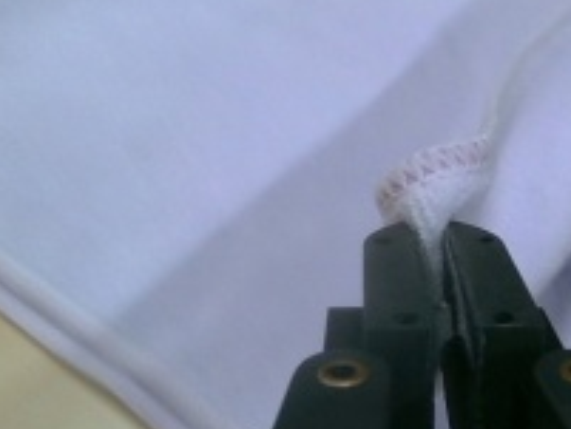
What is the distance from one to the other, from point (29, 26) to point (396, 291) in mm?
241

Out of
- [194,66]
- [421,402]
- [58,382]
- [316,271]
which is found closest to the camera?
[421,402]

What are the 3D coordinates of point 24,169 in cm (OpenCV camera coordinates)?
(-9.0, -1.6, 22.9)

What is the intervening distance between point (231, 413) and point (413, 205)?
99 mm

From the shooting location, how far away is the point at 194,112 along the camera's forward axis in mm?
260

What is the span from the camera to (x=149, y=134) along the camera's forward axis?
24.8 cm

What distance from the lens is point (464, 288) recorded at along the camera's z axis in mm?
85

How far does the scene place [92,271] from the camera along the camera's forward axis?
0.681 feet

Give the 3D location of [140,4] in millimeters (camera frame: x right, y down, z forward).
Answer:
(-65, -96, 297)

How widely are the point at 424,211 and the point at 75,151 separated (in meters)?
0.160

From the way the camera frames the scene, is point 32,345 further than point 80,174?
No

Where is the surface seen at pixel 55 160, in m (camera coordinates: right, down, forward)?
(-0.081, -0.019, 0.233)

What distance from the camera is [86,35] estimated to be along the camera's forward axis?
27.8 cm

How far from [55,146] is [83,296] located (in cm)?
6.5

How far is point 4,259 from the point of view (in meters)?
0.205

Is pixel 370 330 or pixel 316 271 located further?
pixel 316 271

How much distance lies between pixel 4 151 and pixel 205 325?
9.8 centimetres

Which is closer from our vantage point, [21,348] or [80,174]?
[21,348]

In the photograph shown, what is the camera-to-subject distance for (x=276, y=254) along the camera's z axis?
0.221m

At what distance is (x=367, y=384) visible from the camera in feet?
0.224

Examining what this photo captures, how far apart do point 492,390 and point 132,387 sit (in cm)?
13.4

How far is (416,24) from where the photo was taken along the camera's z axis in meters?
0.329

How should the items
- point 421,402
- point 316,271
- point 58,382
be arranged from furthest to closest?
point 316,271 → point 58,382 → point 421,402
